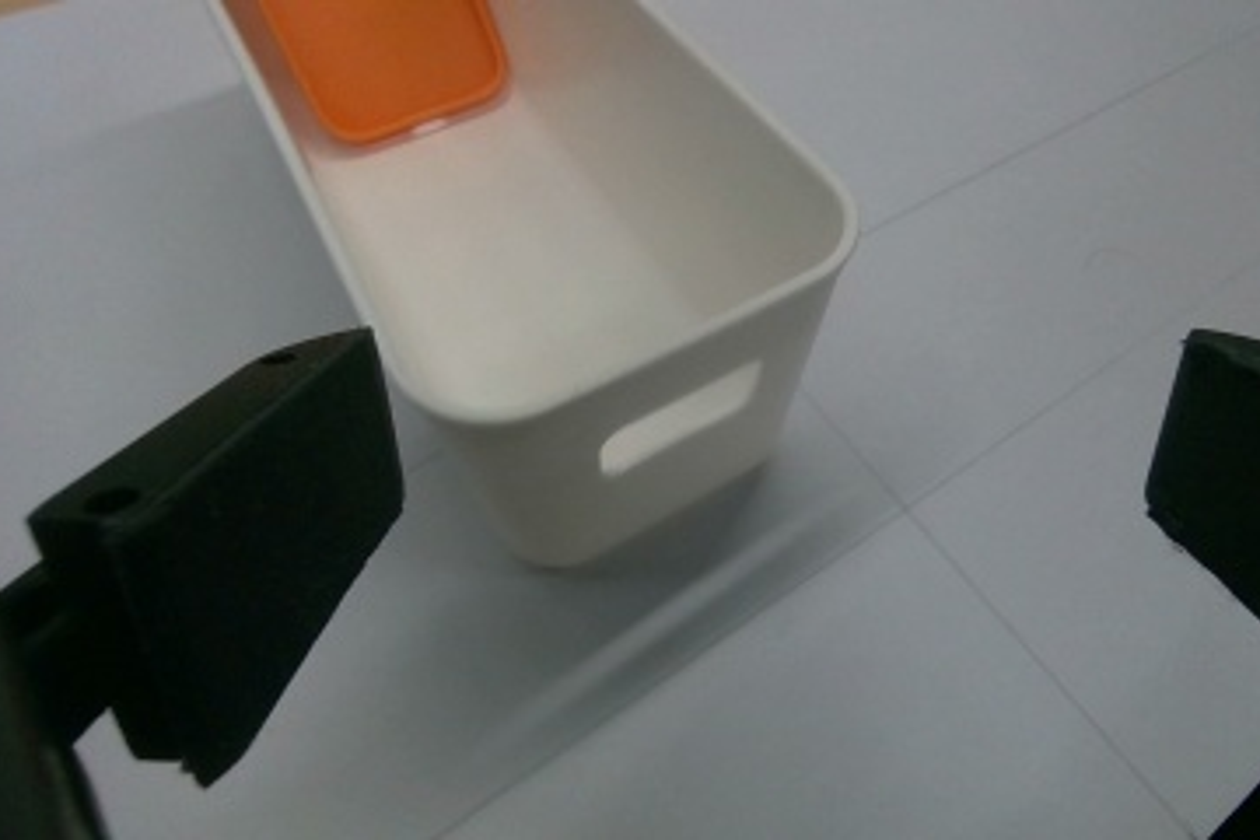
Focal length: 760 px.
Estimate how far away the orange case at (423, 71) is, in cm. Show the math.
True span ≈ 7.5 cm
Edges: (295, 71), (505, 71)
Span in pixels = 505 - 295 = 210 px
Distance from the camera = focal length × true span / span in pixels = 760 × 7.5 / 210 = 27.1 cm
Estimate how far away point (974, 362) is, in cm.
25.6
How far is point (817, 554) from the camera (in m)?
0.218
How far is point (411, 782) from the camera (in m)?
0.182
